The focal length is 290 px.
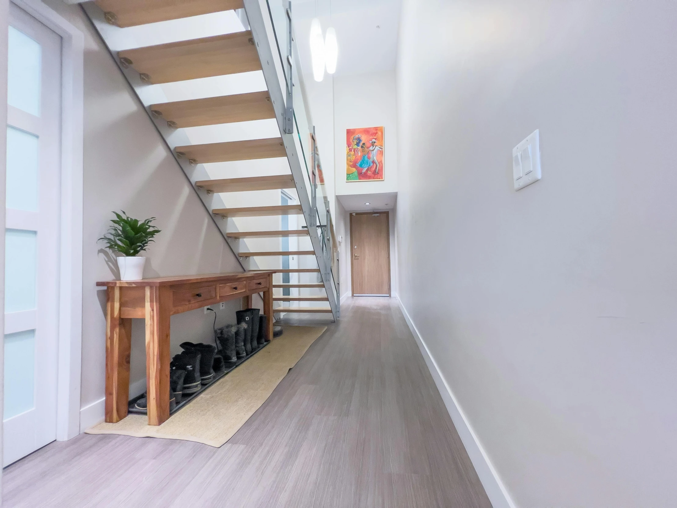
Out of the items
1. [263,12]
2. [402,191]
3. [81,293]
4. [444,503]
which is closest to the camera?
[444,503]

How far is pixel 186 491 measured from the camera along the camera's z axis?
104 centimetres

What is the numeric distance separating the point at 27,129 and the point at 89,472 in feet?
4.86

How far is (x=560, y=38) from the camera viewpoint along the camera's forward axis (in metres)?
0.62

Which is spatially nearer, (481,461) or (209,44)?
(481,461)

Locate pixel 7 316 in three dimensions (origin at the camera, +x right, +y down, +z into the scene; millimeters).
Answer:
(-1358, 257, 1180)

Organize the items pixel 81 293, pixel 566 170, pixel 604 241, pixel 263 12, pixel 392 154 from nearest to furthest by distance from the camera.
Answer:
pixel 604 241, pixel 566 170, pixel 81 293, pixel 263 12, pixel 392 154

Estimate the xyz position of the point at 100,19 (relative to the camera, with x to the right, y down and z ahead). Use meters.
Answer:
(-1.27, -1.25, 1.54)

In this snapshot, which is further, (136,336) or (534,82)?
(136,336)

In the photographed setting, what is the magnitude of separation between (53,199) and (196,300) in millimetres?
828

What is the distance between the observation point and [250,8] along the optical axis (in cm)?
151

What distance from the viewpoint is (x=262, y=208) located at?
8.32 ft

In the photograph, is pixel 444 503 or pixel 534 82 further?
pixel 444 503

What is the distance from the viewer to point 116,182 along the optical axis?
1619mm

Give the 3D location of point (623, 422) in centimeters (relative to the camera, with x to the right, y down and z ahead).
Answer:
(48, 28, 48)

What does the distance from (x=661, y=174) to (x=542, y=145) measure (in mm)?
321

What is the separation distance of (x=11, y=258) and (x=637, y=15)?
206cm

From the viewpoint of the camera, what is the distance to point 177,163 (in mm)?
2174

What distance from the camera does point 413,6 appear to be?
2.84m

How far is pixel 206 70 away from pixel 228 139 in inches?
53.0

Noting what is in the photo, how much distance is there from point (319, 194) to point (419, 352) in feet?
6.23

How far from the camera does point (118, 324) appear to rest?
1495mm

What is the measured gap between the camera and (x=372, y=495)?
101 cm
